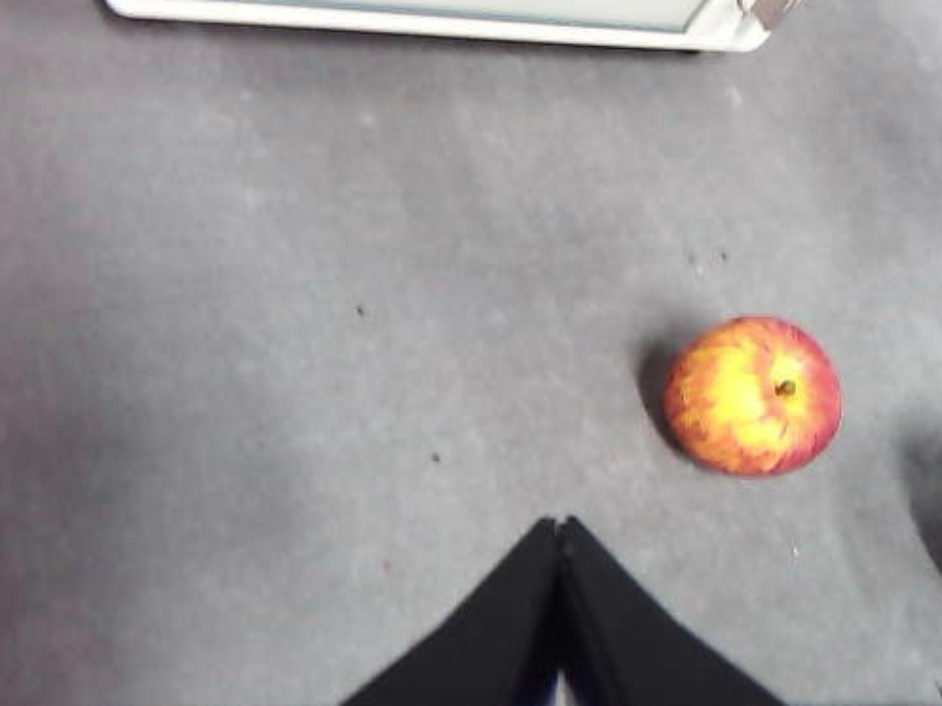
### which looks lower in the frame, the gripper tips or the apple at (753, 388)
The gripper tips

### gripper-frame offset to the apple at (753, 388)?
Right by 8.6cm / down by 7.0cm / forward by 25.0cm

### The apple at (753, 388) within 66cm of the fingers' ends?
Yep

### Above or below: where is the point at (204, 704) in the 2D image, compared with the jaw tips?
Below

